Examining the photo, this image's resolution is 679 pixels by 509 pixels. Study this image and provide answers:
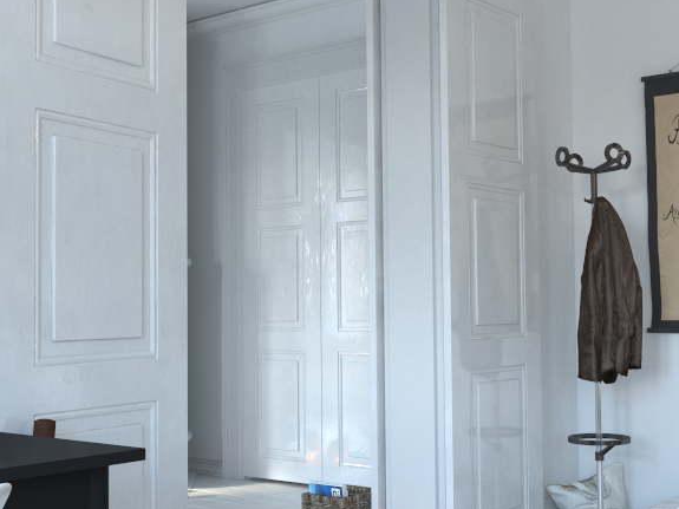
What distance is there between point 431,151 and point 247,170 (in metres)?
2.49

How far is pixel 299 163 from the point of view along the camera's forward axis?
6.06 meters

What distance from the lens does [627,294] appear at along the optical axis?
4.14 meters

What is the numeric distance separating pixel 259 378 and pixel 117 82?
3659 millimetres

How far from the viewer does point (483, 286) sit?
13.3 ft

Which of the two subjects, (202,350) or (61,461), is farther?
(202,350)

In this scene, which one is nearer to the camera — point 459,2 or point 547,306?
point 459,2

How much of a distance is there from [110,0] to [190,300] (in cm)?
409

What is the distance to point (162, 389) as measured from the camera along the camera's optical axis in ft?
9.32

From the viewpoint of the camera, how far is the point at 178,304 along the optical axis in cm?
291

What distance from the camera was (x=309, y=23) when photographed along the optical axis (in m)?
6.10

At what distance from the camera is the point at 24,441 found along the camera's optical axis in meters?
2.07

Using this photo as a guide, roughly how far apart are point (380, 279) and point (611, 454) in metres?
1.43

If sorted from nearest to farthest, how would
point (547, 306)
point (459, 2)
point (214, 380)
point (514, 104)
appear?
point (459, 2), point (514, 104), point (547, 306), point (214, 380)

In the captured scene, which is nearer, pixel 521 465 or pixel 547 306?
pixel 521 465

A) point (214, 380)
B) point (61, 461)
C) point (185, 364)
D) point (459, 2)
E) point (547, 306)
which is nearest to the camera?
point (61, 461)

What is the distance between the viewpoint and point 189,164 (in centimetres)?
674

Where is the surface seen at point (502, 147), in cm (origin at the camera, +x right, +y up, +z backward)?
(66, 44, -423)

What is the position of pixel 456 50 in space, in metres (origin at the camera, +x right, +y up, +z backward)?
(0.45, 0.78, -3.99)

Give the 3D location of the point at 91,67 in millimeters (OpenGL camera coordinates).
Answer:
(-622, 469, -2672)

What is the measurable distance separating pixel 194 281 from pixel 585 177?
2.83 metres

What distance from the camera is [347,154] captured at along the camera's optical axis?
5805 millimetres

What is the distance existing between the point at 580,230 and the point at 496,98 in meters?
0.94
